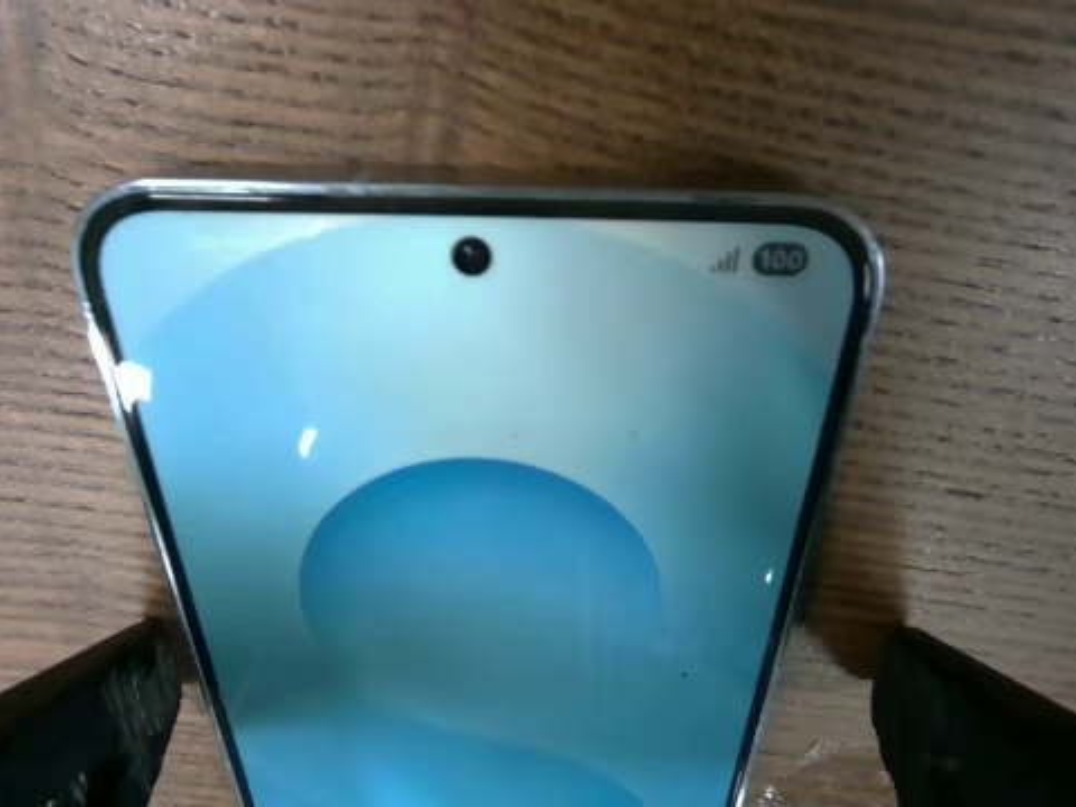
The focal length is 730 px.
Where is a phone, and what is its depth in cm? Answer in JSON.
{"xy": [483, 393], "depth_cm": 7.2}
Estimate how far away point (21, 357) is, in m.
0.077
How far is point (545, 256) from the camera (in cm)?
6.6
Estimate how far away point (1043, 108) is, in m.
0.065
